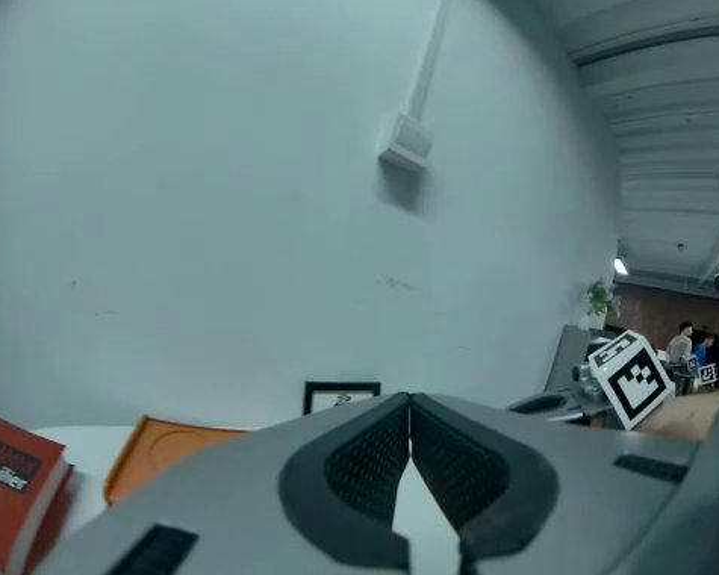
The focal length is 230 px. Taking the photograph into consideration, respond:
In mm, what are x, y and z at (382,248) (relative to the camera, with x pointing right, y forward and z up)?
(42, 430, 74)

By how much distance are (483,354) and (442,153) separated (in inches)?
21.83

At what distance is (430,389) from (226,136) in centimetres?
67.3

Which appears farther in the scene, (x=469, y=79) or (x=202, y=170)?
(x=469, y=79)

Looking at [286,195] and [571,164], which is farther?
[571,164]

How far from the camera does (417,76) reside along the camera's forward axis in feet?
1.254

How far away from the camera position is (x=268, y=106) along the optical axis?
318 millimetres

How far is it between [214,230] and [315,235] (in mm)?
161

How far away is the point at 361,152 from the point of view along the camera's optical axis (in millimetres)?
383

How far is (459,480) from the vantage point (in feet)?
0.201

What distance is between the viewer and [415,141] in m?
0.365

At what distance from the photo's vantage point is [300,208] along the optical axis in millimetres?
369

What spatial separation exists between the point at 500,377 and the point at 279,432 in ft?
2.621

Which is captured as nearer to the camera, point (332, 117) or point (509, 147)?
point (332, 117)

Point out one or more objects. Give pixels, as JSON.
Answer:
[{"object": "box", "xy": [164, 444]}]

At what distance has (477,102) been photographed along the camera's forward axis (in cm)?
44.7

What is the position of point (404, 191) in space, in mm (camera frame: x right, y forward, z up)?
(86, 426, 192)

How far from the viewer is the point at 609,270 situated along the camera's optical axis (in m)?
1.024
